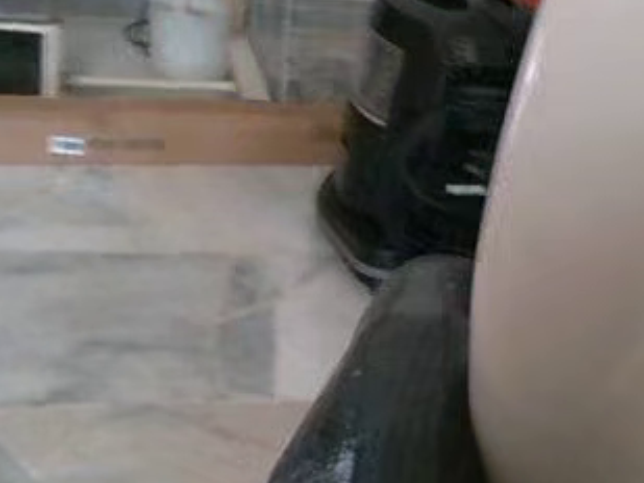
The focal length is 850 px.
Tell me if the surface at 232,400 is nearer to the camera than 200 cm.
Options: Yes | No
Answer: Yes
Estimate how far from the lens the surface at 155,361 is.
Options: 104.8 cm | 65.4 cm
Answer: 104.8 cm
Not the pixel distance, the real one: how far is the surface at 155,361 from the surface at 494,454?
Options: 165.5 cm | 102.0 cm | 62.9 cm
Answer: 102.0 cm
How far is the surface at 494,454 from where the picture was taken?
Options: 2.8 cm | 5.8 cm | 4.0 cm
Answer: 5.8 cm
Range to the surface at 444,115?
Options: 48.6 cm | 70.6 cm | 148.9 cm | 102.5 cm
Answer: 102.5 cm
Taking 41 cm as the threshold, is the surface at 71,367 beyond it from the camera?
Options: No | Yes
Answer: Yes
